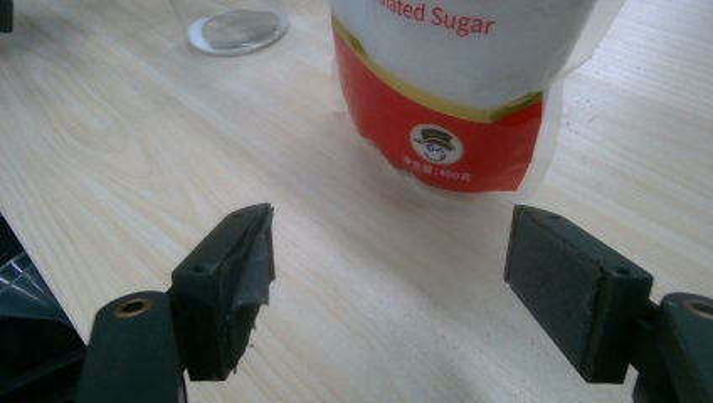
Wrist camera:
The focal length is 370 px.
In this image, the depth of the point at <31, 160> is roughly 20.9 centimeters.
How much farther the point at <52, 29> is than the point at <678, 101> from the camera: 8.6 centimeters.
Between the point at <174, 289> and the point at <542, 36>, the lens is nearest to the point at <174, 289>.
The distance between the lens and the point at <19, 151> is 21.4 centimeters.
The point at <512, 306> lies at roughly 14.5 centimeters from the camera.
